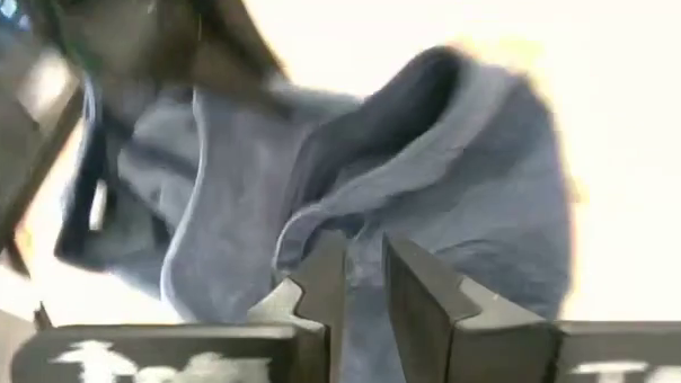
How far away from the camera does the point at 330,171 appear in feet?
0.70

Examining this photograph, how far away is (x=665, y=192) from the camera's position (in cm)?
15.8

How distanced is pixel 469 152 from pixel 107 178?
28.4 cm

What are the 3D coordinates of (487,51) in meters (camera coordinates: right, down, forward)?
(0.083, -0.079, 0.207)

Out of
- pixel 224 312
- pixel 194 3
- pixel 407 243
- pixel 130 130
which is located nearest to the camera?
pixel 407 243

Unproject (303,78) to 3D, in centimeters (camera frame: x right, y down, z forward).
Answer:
(-2.6, -8.1, 26.3)

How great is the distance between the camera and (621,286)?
0.16 meters

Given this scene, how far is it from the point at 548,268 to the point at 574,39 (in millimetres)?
117

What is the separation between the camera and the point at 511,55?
0.20 m

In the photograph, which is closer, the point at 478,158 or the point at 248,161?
the point at 478,158

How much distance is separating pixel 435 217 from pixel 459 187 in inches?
0.76

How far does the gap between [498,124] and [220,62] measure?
130 mm

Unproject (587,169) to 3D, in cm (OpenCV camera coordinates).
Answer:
(11.6, -1.0, 17.3)

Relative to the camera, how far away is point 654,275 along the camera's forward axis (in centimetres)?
15.4

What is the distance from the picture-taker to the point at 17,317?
0.36m

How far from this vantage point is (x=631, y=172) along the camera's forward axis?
165 millimetres

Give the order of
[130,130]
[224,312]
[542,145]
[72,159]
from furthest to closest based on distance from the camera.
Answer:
[72,159]
[130,130]
[224,312]
[542,145]

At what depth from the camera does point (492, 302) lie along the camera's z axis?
6.6 cm

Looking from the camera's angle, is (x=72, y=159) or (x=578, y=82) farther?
(x=72, y=159)

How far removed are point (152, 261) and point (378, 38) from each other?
231 millimetres

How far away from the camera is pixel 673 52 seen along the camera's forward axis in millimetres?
168

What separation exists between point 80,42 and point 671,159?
0.23m

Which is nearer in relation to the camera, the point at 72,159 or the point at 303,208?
the point at 303,208
